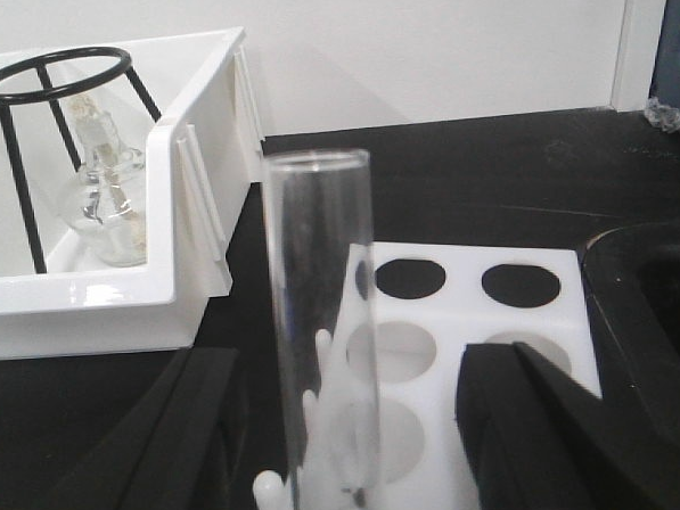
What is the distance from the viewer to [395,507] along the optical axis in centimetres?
13.9

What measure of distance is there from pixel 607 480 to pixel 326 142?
446 mm

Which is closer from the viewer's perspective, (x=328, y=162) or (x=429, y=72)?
(x=328, y=162)

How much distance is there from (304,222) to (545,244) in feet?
0.93

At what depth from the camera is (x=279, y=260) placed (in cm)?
9.2

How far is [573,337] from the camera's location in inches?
7.70

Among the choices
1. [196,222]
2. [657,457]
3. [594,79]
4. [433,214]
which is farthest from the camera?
[594,79]

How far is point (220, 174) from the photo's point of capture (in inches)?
13.50

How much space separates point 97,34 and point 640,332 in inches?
18.14

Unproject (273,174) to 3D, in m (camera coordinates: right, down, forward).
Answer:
(-0.011, -0.013, 0.089)

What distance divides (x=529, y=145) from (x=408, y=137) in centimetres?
10.1

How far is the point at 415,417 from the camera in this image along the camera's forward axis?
6.65 inches

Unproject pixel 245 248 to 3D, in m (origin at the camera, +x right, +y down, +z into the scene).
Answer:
(-0.062, -0.004, 0.367)

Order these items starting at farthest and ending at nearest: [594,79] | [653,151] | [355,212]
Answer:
[594,79] > [653,151] > [355,212]

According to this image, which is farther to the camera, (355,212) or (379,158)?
(379,158)

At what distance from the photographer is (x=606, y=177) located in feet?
1.30

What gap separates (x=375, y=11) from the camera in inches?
17.45

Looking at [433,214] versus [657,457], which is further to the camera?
[433,214]

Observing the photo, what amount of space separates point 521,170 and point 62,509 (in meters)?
0.40

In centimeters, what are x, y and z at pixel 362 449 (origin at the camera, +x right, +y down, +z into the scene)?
(0.4, 3.7, 10.8)

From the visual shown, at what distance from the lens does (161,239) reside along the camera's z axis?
0.811 ft

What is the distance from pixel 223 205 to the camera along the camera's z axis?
1.150 ft

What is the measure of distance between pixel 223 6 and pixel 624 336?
377mm
